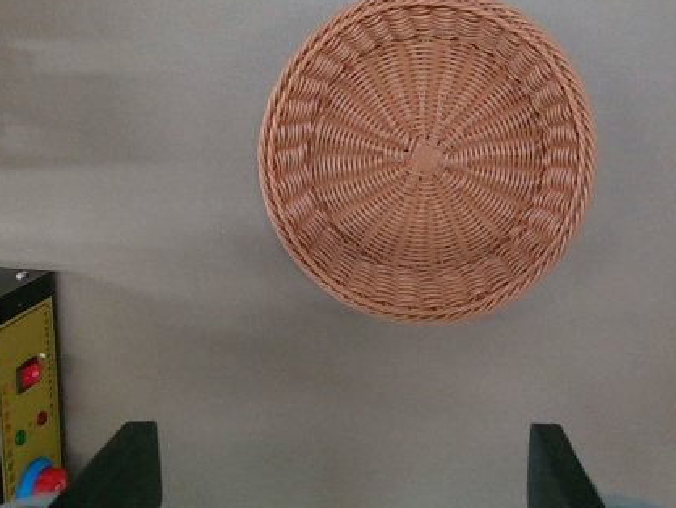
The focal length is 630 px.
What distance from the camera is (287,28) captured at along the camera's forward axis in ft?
1.893

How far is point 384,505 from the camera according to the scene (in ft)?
2.252

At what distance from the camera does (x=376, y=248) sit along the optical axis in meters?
0.605

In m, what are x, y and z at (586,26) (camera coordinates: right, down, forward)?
(0.227, -0.208, 0.548)

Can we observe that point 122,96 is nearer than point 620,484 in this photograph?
Yes

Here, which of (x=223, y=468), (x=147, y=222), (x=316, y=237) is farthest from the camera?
(x=223, y=468)

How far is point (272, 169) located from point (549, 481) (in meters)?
0.462

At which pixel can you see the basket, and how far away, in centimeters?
(427,154), 57.7 centimeters

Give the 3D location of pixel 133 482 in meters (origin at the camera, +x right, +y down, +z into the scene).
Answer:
(-0.044, 0.049, 0.141)

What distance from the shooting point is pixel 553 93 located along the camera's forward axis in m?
0.524

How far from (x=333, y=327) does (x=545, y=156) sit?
0.268 meters

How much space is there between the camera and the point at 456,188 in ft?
1.909

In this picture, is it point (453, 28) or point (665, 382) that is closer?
point (453, 28)

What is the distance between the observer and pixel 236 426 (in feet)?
2.235

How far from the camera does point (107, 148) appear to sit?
0.623 m

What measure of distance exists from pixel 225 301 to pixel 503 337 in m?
0.284

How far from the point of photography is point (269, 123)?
1.786 feet

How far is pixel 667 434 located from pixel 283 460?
16.00 inches
